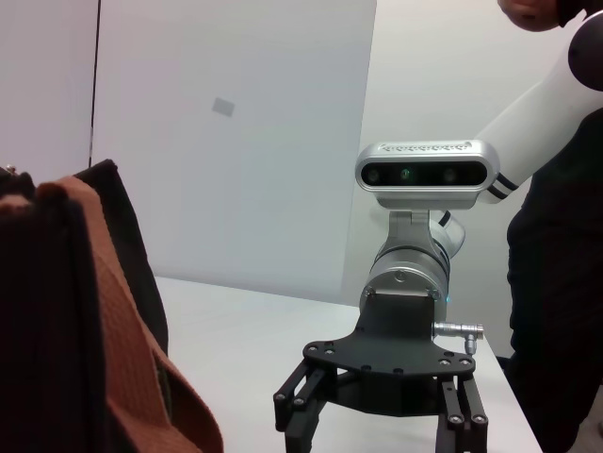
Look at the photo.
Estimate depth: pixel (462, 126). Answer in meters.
1.666
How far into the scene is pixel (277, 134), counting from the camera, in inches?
33.7
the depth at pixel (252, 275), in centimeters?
89.5
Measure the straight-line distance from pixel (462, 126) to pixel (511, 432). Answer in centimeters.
125.7
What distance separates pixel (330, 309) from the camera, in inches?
33.1
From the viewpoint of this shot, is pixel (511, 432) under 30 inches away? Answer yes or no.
Yes.
